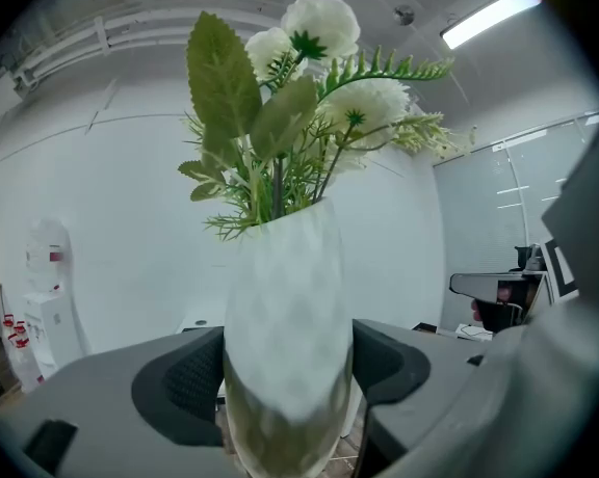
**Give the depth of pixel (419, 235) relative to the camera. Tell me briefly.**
Maybe 211 centimetres.

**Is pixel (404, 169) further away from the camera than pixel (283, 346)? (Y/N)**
Y.

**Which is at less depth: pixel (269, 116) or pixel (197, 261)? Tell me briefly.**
Pixel (269, 116), by the look of it.

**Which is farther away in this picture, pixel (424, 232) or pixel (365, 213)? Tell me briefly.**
I'd go with pixel (424, 232).

